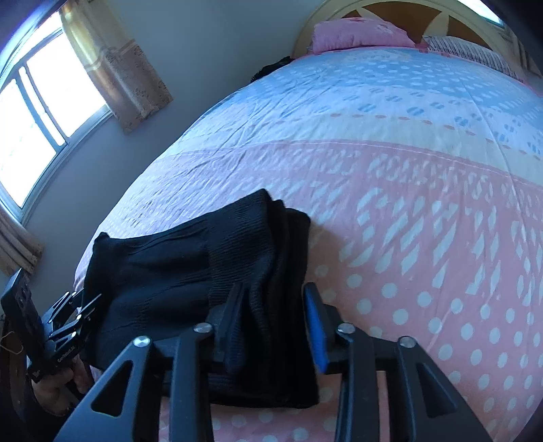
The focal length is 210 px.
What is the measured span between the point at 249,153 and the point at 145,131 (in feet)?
3.890

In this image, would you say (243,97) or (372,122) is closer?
(372,122)

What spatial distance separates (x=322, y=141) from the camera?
23.2 centimetres

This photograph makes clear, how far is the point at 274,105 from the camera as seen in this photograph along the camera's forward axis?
0.385m

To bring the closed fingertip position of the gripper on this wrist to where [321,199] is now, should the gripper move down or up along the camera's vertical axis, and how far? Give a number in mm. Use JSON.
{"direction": "up", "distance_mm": 67}

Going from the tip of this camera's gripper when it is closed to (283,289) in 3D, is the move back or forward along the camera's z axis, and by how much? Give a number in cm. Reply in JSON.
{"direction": "back", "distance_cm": 2.2}

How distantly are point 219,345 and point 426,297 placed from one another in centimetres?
12.0

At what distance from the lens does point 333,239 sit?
0.497ft

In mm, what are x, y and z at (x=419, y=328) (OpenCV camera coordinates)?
(87, 56, 92)

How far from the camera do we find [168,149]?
497mm

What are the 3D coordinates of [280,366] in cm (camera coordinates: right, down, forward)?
(0.4, 6.6, 9.0)

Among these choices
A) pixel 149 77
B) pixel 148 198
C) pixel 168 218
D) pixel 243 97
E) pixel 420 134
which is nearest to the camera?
pixel 420 134

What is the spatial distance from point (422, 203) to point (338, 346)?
0.136m

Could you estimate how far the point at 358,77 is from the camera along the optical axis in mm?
369

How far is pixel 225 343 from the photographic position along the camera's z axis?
0.068 m

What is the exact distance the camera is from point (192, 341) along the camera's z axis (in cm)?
6.4

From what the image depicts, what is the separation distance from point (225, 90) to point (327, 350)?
180.1 cm

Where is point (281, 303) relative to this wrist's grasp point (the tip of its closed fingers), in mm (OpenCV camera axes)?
(3, -1, -26)

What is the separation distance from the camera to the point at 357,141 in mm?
209

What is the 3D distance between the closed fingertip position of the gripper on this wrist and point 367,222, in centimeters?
8.7

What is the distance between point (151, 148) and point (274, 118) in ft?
3.694

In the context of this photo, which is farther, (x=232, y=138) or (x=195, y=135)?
(x=195, y=135)

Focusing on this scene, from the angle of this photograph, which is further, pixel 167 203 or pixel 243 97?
pixel 243 97

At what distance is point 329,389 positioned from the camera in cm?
9.2

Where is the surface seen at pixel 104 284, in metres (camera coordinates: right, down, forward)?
(-0.196, 0.058, 0.178)

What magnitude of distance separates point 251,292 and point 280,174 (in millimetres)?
154

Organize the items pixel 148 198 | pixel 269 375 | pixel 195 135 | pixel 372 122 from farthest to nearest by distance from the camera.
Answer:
pixel 195 135
pixel 148 198
pixel 372 122
pixel 269 375
